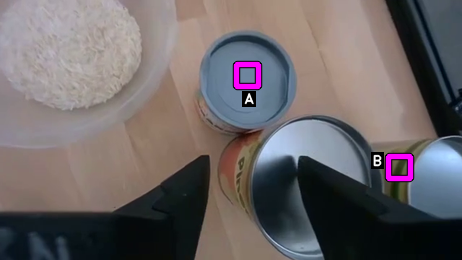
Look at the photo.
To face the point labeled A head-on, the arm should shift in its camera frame up.
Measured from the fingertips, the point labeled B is 8.3 cm away.
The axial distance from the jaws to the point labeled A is 5.6 cm.
